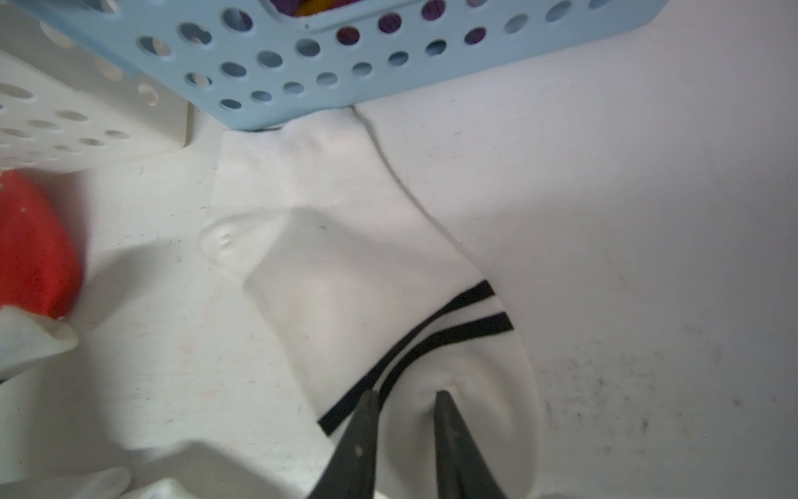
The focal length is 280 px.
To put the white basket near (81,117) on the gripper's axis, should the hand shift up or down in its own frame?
The gripper should go up.
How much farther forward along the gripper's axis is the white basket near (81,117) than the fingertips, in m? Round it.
Approximately 0.06 m.
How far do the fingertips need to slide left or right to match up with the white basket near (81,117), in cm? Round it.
Around 13 cm to the left.
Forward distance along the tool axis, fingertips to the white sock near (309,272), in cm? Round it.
Around 4 cm to go.
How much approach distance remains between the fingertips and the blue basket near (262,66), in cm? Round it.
About 5 cm, forward only.
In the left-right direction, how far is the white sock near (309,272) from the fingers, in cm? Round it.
4 cm to the left.
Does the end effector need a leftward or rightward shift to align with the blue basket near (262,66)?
Left!
